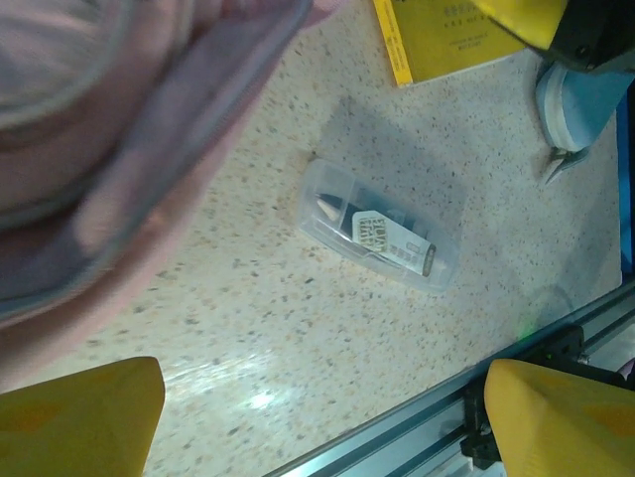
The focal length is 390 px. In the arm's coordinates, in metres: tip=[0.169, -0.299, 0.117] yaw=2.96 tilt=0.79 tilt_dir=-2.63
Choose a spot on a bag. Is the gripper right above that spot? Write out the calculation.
Bag: at (75, 201)
Spot straight below the gripper: (183, 312)
Offset right in the picture ≈ -0.045 m
Offset up in the picture ≈ 0.047 m
Picture right, in the arm's axes = (cos(yaw), sin(yaw)) = (cos(2.96), sin(2.96)) = (-0.984, 0.181)
Picture up, in the arm's axes = (-sin(yaw), cos(yaw)) = (-0.181, -0.984)
Move = offset right × picture right + offset up × picture up = -0.045 × (-0.984, 0.181) + 0.047 × (-0.181, -0.984) = (0.036, -0.054) m
Target = tip + move = (0.169, -0.299) + (0.036, -0.054) = (0.205, -0.353) m
Length of the move = √(0.036² + (-0.054)²) = 0.065 m
Lined up (within 0.02 m)? 0.065 ≥ 0.02, so no
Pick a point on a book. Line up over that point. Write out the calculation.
Book: at (435, 39)
Spot straight below the gripper: (183, 312)
Offset right in the picture ≈ 0.158 m
Offset up in the picture ≈ 0.167 m
Picture right, in the arm's axes = (cos(yaw), sin(yaw)) = (cos(2.96), sin(2.96)) = (-0.984, 0.181)
Picture up, in the arm's axes = (-sin(yaw), cos(yaw)) = (-0.181, -0.984)
Move = offset right × picture right + offset up × picture up = 0.158 × (-0.984, 0.181) + 0.167 × (-0.181, -0.984) = (-0.186, -0.136) m
Target = tip + move = (0.169, -0.299) + (-0.186, -0.136) = (-0.017, -0.435) m
Length of the move = √((-0.186)² + (-0.136)²) = 0.230 m
Lined up already (within 0.02 m)? 0.230 ≥ 0.02, so no
